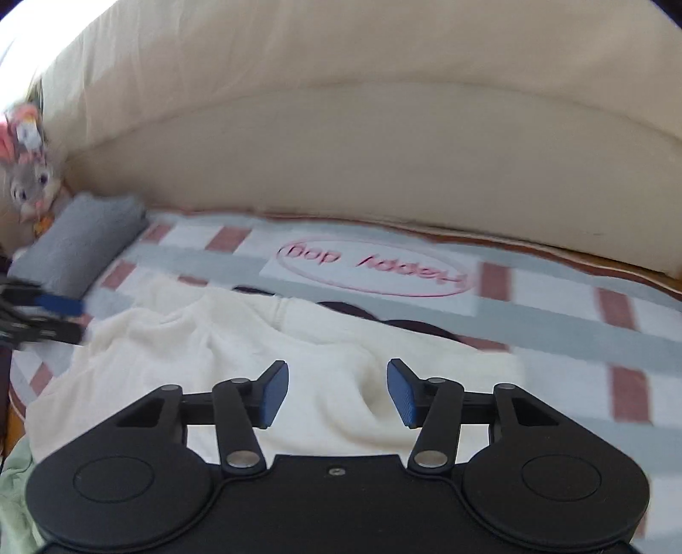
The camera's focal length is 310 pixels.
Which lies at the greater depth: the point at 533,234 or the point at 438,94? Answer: The point at 533,234.
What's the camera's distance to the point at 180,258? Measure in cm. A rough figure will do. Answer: 48 cm.
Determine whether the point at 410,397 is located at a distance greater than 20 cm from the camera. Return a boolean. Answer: False
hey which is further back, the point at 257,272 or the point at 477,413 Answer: The point at 257,272.
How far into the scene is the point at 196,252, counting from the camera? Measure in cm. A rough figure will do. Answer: 49 cm.
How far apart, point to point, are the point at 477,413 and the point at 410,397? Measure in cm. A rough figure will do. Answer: 2 cm.
